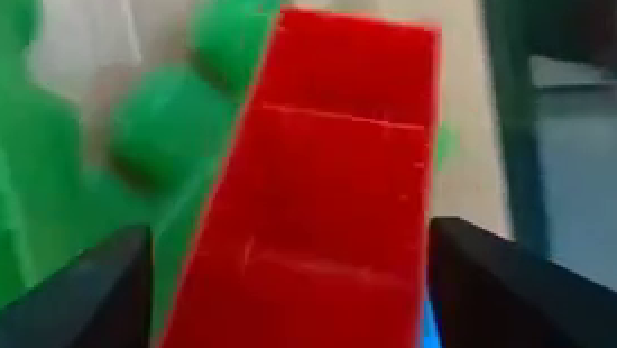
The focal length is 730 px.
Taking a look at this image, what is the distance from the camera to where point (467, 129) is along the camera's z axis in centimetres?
25.4

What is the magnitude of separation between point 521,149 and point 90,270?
0.685ft

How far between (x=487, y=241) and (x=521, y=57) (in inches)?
7.14

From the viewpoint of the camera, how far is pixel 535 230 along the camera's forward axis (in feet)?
0.896

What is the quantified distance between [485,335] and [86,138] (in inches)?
4.90

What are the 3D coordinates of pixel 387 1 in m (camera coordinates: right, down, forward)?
(0.024, -0.055, 0.233)

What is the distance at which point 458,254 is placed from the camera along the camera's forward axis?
0.095 metres

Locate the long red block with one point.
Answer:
(299,266)

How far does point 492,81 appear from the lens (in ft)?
0.851

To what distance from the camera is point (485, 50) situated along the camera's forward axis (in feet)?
0.845

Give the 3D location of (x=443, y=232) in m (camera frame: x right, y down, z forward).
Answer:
(0.018, 0.008, 0.103)

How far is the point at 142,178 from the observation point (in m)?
0.172

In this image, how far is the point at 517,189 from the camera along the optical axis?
268mm

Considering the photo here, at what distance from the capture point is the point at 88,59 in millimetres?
181
